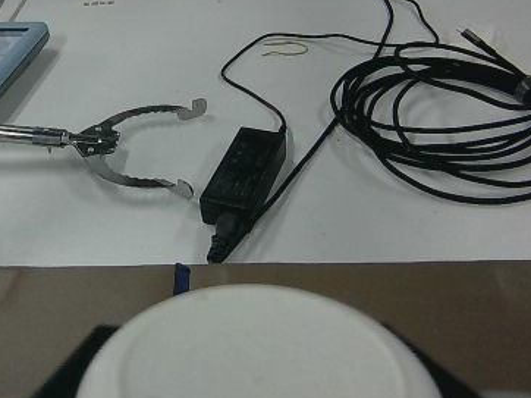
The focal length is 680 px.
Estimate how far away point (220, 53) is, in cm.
82.7
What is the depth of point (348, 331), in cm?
11.7
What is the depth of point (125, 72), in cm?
81.2
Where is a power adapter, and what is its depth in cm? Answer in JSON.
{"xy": [238, 188], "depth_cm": 57.8}
